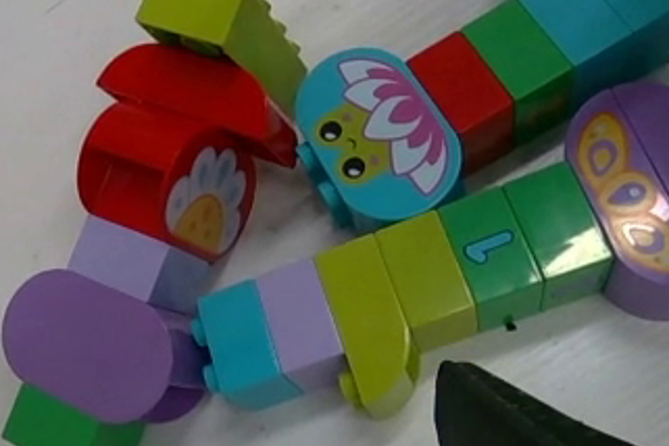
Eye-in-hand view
Seen from the wrist camera, if the yellow-green brick at x=428, y=280 were carried over to a box held by the gripper, which way would the yellow-green brick at x=428, y=280 move, right or left?
left

To guard the yellow-green brick at x=428, y=280 against a sideways collision with the green brick at x=567, y=242, on which side of the yellow-green brick at x=428, y=280 should a bumper go, left or right?
right

Measuring the gap starting at the gripper and ending at the green brick at x=567, y=242, which direction would the ruler point, from the camera's view, left or right?
right

